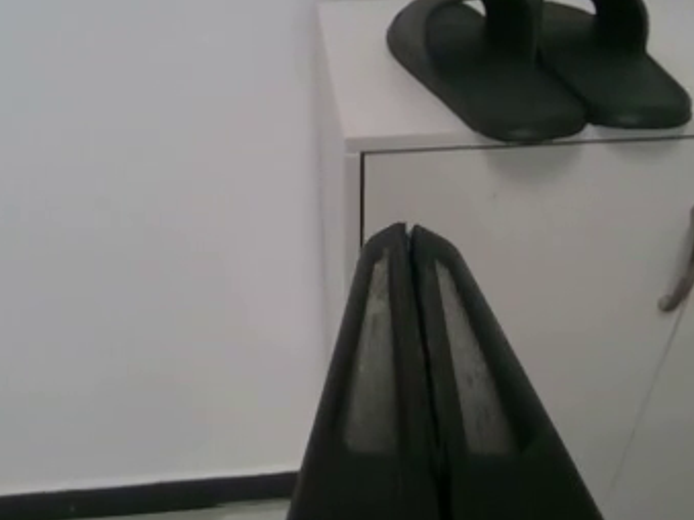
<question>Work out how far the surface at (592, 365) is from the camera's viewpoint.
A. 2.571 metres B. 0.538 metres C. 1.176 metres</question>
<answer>B. 0.538 metres</answer>
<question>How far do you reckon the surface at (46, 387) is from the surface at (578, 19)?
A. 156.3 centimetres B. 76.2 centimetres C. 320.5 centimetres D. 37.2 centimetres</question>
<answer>B. 76.2 centimetres</answer>
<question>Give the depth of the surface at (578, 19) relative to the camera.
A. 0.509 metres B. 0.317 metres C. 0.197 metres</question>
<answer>A. 0.509 metres</answer>
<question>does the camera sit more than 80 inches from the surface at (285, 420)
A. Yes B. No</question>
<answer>B. No</answer>
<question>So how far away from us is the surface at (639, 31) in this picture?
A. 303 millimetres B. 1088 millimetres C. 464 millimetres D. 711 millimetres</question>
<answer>C. 464 millimetres</answer>
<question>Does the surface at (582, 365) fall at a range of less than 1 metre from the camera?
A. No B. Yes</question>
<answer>B. Yes</answer>
